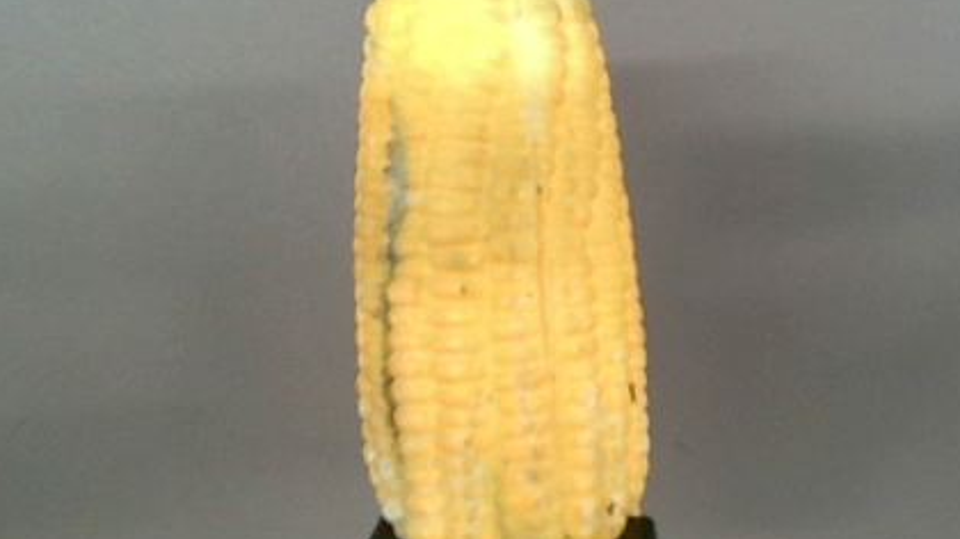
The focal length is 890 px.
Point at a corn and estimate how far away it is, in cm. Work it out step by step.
Position in the image: (499, 327)
Edge pixels: (359, 383), (644, 371)
Apparent span = sqrt((644 - 359)**2 + (383 - 371)**2) = 285 px
True span ~ 4.7 cm
Distance from the camera = focal length * true span / apparent span = 890 * 4.7 / 285 = 14.7 cm
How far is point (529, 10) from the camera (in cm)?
13.4
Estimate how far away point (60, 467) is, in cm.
28.2
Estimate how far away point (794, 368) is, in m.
0.300
